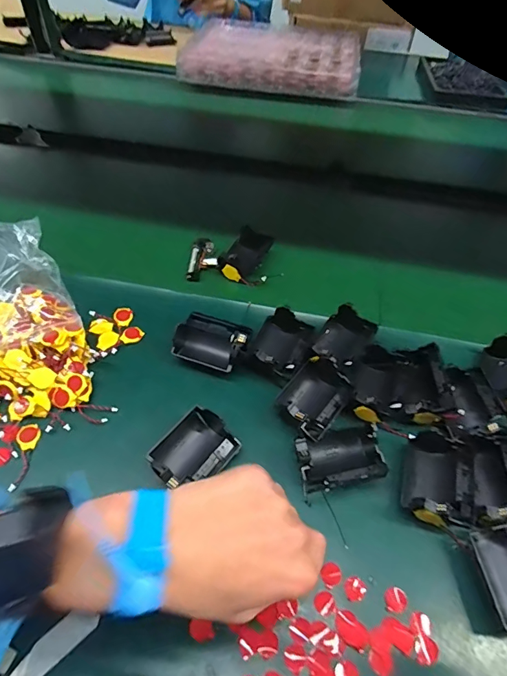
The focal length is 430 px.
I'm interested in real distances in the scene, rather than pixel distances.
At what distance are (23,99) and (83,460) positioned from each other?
91.9cm

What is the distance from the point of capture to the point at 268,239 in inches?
21.31

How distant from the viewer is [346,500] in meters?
0.365

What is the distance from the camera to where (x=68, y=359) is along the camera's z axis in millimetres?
422

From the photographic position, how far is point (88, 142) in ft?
2.377

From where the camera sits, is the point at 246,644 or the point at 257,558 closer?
the point at 257,558

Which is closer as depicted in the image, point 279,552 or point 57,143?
point 279,552

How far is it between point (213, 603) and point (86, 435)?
8.62 inches

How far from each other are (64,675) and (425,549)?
0.914ft

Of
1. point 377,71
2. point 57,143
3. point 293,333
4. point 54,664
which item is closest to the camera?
point 54,664

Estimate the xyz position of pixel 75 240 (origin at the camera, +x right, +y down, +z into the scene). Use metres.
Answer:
(-0.247, -0.136, 0.594)

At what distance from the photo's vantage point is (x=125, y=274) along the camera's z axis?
539 millimetres

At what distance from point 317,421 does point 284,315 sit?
0.121m

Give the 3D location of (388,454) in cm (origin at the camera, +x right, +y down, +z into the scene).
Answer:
(12.3, 10.6, 39.1)

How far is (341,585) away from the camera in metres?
0.330

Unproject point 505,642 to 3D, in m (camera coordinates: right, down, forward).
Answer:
(0.183, 0.221, 0.312)

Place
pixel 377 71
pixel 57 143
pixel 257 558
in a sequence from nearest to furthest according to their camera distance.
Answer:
pixel 257 558
pixel 57 143
pixel 377 71

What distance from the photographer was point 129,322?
1.554 ft

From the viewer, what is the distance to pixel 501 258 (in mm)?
789

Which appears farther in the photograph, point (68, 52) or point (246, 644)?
point (68, 52)

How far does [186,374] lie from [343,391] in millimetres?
156

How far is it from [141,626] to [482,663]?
0.246 m

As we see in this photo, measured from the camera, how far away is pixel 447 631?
0.318m
